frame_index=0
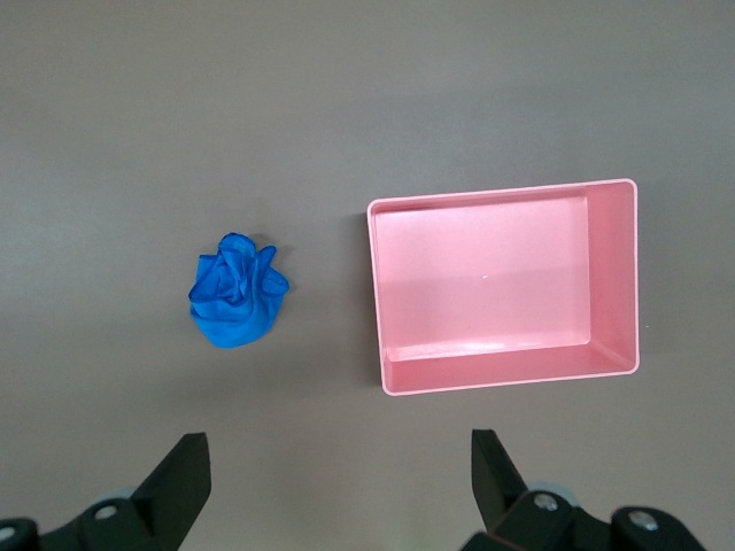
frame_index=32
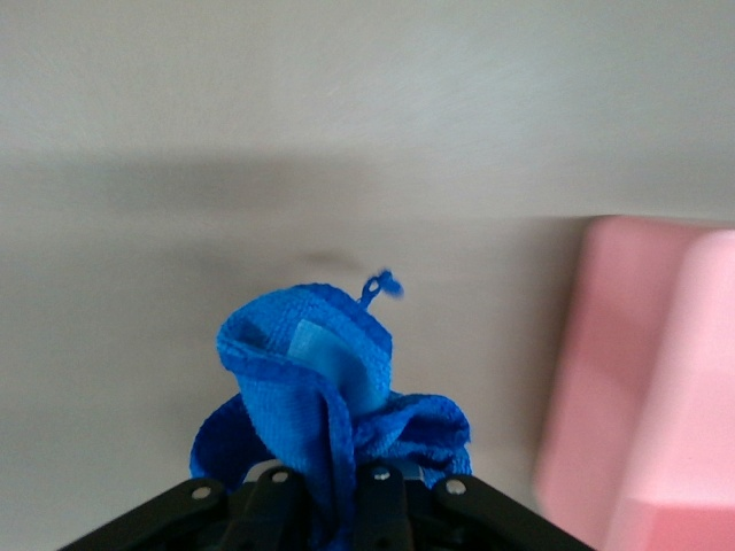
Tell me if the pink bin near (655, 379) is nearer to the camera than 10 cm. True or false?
false
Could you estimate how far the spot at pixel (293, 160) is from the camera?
24.9 cm
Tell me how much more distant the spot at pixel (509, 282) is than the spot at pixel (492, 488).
16.7 cm
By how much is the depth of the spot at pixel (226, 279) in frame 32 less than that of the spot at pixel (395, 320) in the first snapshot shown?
36.6 cm
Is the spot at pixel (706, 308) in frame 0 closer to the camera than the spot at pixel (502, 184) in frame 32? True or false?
false
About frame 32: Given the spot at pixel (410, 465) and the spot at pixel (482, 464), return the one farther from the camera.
the spot at pixel (482, 464)
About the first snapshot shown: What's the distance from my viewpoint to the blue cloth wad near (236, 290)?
59.6 cm
